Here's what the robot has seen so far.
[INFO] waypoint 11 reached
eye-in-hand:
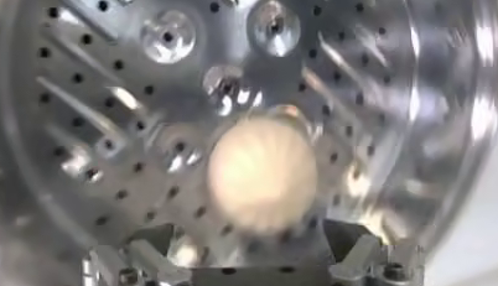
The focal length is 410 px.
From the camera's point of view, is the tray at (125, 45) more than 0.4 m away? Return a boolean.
false

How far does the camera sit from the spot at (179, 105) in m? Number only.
0.27

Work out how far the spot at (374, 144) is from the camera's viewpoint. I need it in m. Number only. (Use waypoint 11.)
0.30

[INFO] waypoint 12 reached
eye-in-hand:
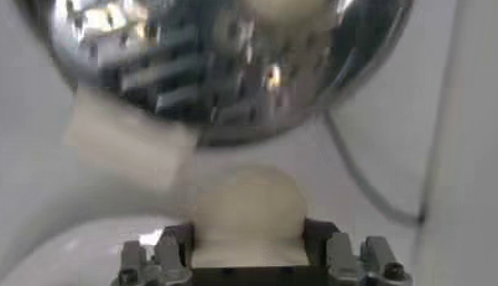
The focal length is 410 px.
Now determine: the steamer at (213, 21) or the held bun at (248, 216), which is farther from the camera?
steamer

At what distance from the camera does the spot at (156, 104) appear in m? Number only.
0.32

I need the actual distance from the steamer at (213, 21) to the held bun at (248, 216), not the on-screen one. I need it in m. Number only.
0.18

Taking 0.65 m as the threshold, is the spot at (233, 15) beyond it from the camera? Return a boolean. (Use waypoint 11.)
false

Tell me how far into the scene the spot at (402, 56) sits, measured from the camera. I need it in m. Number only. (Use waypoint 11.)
0.28

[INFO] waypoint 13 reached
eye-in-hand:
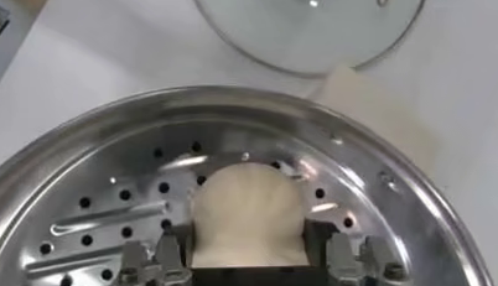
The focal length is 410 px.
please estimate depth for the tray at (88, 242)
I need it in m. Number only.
0.27

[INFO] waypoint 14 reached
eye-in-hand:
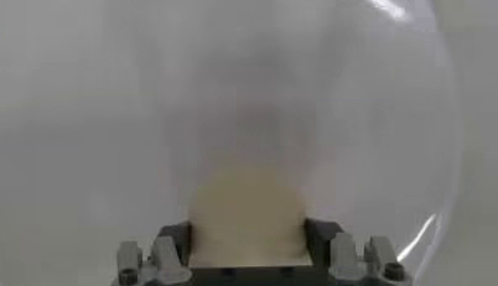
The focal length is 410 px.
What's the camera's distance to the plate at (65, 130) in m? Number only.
0.26

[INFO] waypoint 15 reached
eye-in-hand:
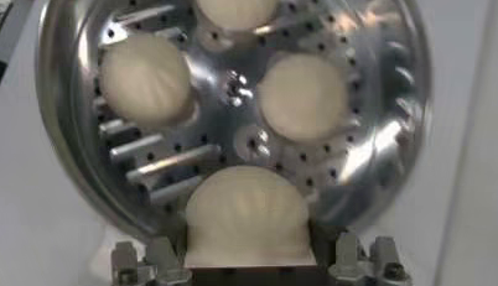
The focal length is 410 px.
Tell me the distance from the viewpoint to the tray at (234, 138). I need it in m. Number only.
0.36

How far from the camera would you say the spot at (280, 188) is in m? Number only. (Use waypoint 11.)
0.25

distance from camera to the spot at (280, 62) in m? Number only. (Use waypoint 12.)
0.34

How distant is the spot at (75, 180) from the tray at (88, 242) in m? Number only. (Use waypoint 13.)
0.04

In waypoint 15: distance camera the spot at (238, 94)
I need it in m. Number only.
0.36

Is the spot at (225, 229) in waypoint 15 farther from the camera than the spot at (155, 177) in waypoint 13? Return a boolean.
false

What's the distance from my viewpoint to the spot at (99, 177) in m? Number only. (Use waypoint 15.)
0.33

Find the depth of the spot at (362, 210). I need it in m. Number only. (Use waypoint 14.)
0.28

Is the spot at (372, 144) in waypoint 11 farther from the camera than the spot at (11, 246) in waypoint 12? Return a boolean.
false

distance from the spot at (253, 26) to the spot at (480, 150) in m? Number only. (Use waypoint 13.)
0.29

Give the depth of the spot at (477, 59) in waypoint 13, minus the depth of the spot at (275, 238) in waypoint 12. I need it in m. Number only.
0.24

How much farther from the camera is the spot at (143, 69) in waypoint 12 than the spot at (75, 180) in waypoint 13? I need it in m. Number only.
0.07

